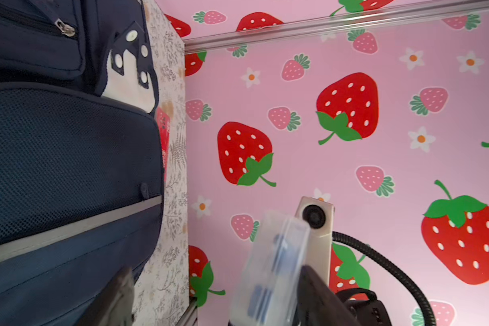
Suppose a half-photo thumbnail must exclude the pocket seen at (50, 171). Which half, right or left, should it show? right
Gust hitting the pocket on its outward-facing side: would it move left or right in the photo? right
